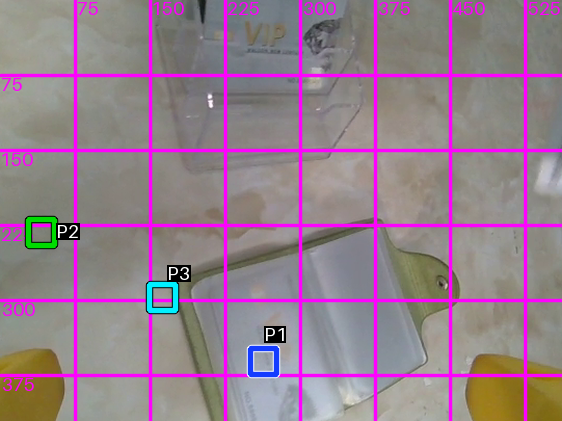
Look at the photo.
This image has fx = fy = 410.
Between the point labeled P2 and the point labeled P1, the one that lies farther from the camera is the point labeled P1.
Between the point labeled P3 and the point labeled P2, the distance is 68 mm.
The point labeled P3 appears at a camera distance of 213 mm.
